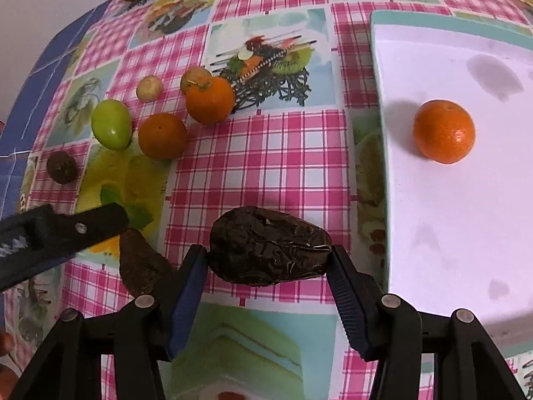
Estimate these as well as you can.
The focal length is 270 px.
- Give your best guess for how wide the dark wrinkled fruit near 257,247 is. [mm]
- About 32 mm across.
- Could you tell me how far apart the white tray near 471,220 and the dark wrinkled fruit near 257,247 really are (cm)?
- Roughly 12.8 cm in a straight line.
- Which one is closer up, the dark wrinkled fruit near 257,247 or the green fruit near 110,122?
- That's the dark wrinkled fruit.
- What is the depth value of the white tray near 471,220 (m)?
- The depth is 0.122 m.
